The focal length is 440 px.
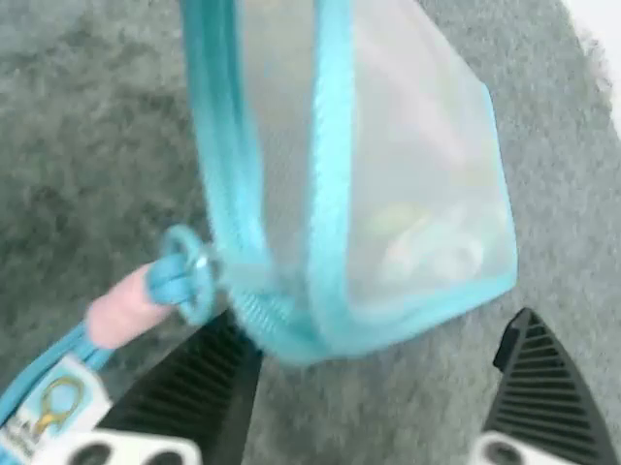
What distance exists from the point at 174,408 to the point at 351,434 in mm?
143

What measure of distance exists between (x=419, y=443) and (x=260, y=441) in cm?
8.6

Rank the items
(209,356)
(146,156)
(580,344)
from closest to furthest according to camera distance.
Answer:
(209,356)
(146,156)
(580,344)

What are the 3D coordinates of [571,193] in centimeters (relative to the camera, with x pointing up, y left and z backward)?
(3.0, -18.8, -32.7)

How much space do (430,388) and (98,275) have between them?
0.561ft

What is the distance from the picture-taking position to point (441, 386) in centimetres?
23.7

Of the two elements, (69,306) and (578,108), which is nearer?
(69,306)

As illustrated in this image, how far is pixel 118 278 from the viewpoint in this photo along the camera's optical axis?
17.3 centimetres

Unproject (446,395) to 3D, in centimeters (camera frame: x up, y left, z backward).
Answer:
(-8.8, -6.9, -23.7)

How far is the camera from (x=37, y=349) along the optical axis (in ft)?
0.516

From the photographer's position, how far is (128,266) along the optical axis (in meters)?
0.176

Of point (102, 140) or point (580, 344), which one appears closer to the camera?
point (102, 140)

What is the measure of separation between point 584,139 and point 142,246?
0.339 meters

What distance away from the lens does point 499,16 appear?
33.3 cm

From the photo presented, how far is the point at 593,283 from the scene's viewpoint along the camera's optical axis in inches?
12.43

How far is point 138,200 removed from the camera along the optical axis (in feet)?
0.596

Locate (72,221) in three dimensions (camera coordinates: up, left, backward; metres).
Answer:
(0.004, 0.096, -0.170)

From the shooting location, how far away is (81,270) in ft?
0.552

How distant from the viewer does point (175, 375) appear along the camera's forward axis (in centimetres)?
9.3

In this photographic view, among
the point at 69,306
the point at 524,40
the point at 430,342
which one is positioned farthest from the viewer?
the point at 524,40

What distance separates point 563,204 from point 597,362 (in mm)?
112

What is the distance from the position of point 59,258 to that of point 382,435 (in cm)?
16.4

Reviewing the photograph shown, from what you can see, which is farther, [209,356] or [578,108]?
[578,108]
